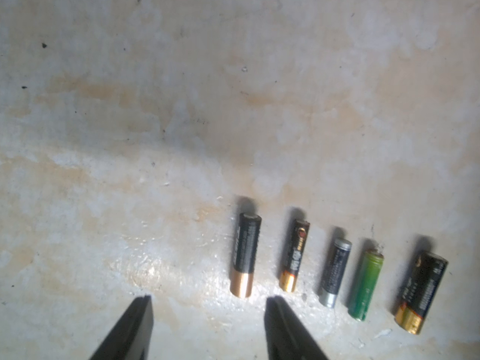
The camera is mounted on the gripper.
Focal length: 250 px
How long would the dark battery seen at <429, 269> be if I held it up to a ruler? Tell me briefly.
Roughly 4.9 centimetres at its longest.
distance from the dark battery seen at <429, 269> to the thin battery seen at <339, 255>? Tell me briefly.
5.5 centimetres or so.
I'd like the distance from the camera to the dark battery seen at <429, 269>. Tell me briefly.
Around 15.4 centimetres.
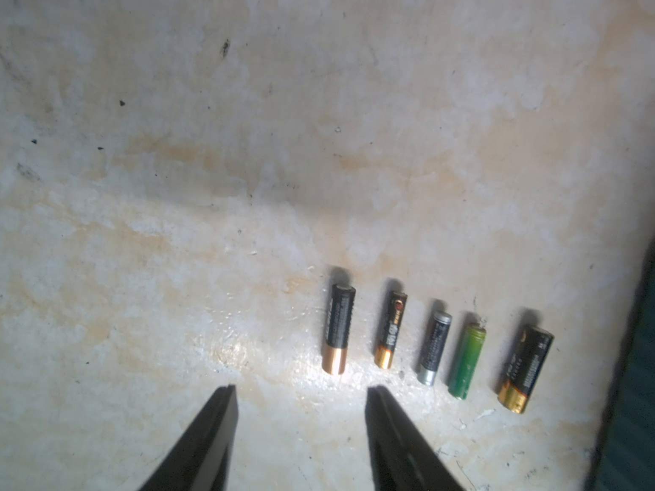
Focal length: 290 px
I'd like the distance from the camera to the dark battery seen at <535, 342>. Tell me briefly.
Around 16.4 centimetres.
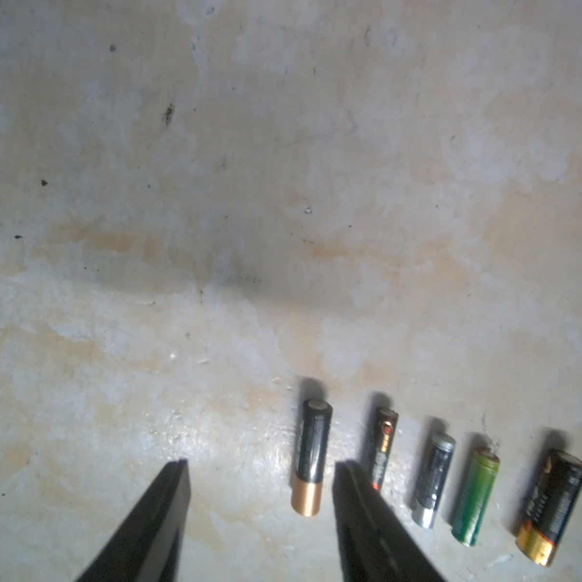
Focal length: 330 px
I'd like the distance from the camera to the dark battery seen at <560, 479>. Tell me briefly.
Around 14.7 centimetres.
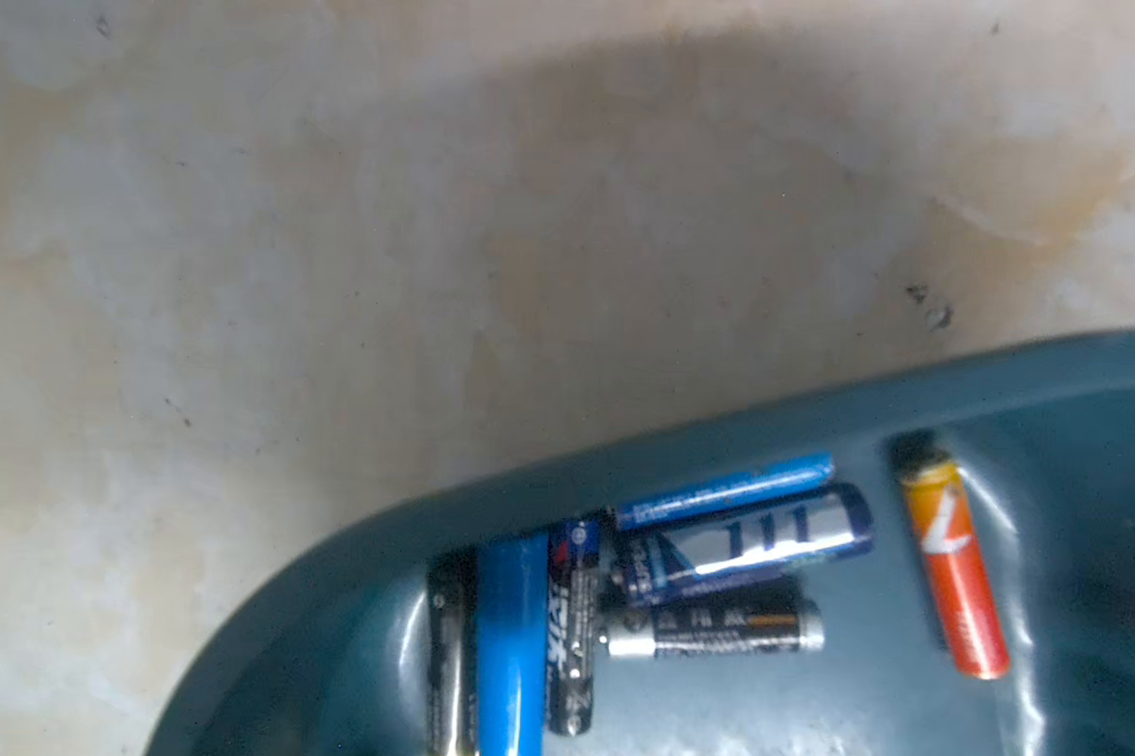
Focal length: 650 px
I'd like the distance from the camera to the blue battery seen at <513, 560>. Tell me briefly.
Around 12.1 centimetres.
